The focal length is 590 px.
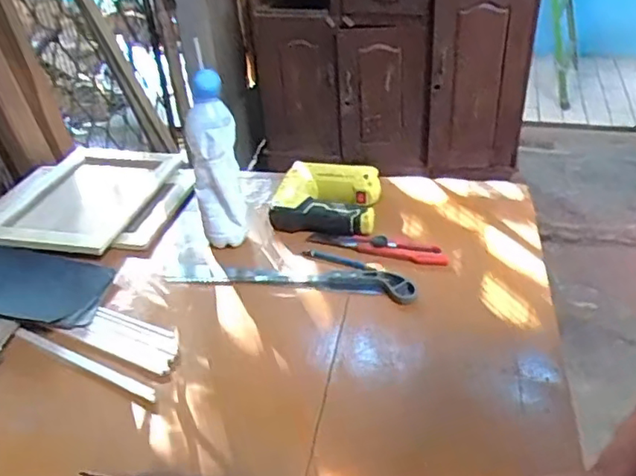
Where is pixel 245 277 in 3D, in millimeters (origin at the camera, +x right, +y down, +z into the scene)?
(-95, 51, 776)

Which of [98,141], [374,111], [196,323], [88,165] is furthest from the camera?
[374,111]

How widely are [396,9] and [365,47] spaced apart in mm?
170

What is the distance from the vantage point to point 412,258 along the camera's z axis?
0.80m

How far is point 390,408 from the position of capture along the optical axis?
28.78 inches

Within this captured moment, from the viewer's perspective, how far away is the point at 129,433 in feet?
1.93

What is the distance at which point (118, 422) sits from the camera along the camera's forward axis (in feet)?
1.97

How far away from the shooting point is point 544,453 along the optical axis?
708mm

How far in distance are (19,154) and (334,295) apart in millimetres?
670

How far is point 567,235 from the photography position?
2176 mm

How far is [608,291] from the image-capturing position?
1931mm

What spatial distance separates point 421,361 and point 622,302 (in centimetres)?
140.4

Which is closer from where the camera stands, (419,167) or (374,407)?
(374,407)

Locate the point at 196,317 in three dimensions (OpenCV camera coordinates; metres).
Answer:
(-0.147, 0.096, 0.720)

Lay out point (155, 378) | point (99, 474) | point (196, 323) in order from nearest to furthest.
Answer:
point (99, 474), point (155, 378), point (196, 323)

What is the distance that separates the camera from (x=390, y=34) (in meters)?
1.92

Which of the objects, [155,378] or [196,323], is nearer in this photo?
[155,378]

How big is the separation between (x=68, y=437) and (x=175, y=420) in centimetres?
10.3

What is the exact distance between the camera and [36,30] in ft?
4.25

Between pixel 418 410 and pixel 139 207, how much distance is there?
499 mm

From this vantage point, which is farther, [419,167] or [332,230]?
[419,167]

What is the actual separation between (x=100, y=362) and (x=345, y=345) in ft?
0.94

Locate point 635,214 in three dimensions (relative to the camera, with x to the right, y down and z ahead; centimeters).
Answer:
(121.8, -9.0, 227.1)
